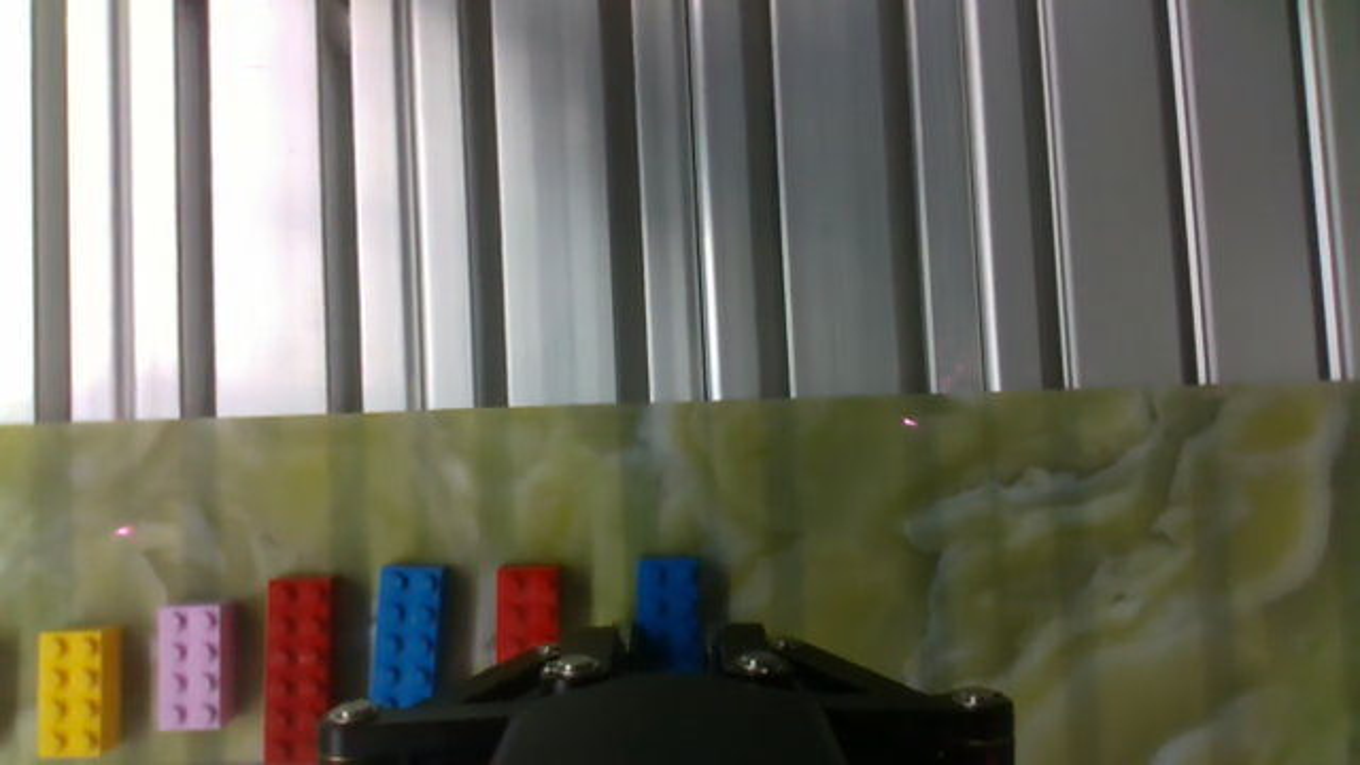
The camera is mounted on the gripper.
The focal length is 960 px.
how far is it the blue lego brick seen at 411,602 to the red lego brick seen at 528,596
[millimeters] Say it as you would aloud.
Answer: thirty-one millimetres
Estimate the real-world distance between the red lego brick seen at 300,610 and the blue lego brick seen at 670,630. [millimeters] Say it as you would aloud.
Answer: ninety-nine millimetres
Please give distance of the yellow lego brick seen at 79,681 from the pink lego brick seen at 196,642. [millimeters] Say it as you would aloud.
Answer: thirty millimetres
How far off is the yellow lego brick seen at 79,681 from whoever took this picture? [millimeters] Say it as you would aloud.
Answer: two hundred forty-seven millimetres
